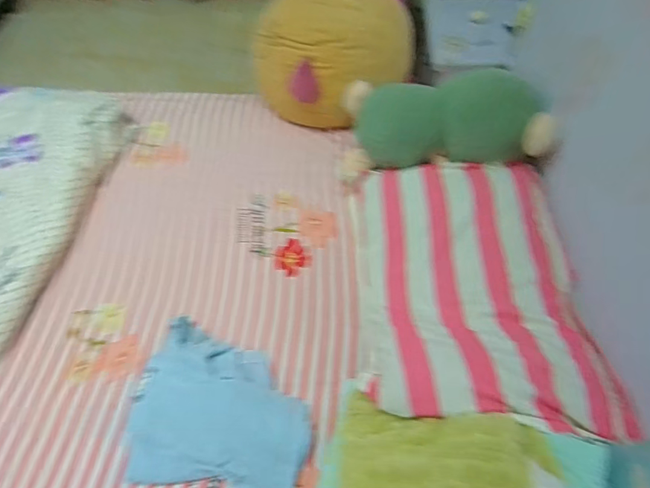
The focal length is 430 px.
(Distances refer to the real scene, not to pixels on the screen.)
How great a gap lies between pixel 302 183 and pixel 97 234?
54.7 centimetres

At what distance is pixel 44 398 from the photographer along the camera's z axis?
89.9 cm

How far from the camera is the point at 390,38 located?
1280mm

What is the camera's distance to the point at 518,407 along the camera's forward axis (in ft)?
2.301

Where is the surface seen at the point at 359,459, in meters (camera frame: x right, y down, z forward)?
(0.053, 0.333, 0.663)

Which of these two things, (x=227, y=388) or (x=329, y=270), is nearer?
(x=227, y=388)

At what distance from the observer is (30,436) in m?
0.855

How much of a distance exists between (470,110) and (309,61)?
0.463m

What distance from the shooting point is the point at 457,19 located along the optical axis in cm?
149.2

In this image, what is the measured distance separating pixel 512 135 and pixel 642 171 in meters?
0.366

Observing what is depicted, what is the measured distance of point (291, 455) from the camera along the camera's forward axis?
793 mm

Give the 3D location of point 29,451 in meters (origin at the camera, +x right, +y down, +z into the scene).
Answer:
(-0.579, 0.407, 0.840)

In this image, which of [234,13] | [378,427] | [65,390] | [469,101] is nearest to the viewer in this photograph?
[378,427]

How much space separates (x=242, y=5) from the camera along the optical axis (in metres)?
2.564

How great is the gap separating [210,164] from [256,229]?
0.294 meters

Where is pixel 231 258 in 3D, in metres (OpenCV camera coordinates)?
(-0.236, 0.037, 1.078)

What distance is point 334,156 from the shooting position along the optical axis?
1245mm

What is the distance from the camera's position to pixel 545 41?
1.471 metres

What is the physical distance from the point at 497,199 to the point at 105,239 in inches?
38.42

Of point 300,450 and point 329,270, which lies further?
point 329,270

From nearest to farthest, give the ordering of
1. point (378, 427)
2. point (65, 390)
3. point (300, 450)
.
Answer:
point (378, 427), point (300, 450), point (65, 390)

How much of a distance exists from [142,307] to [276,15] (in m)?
0.853

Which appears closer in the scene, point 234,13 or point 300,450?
point 300,450
